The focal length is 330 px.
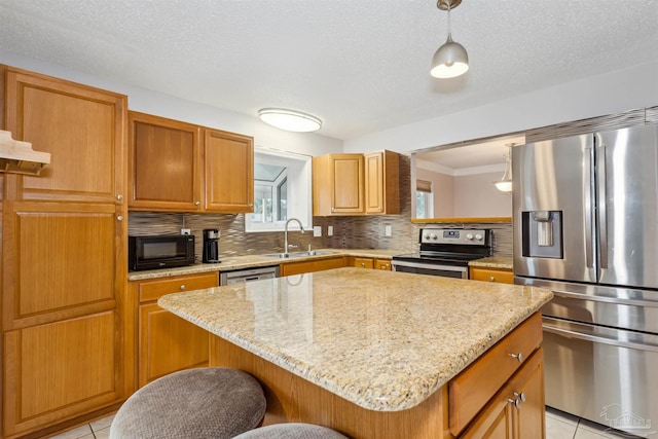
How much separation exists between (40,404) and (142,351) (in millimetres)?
548

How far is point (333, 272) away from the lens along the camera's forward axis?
204cm

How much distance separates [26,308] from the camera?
182cm

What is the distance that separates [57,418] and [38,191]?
52.2 inches

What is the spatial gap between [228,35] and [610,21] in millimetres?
2250

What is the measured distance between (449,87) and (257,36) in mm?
1700

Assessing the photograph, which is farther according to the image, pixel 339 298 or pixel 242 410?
pixel 339 298

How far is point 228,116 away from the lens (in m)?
3.38

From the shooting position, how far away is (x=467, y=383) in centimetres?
84

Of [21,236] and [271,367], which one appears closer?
[271,367]

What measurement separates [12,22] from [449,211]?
369 centimetres

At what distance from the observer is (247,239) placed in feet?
11.6

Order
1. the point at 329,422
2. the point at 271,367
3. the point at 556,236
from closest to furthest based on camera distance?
1. the point at 329,422
2. the point at 271,367
3. the point at 556,236

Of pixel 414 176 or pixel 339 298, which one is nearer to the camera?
pixel 339 298

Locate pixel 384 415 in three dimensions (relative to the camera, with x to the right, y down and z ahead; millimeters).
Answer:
(138, 494, 826)

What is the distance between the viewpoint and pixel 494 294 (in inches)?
54.9

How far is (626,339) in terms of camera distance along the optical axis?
6.29 ft

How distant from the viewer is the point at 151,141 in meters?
2.55

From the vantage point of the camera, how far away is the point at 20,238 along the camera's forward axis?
5.93 feet

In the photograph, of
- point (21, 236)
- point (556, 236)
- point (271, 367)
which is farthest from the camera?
point (556, 236)

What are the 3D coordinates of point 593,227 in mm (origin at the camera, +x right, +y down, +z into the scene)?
(1640, 51, 2035)

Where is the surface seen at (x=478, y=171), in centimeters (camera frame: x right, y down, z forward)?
(154, -50, 339)

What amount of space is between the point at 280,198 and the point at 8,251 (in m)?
2.61
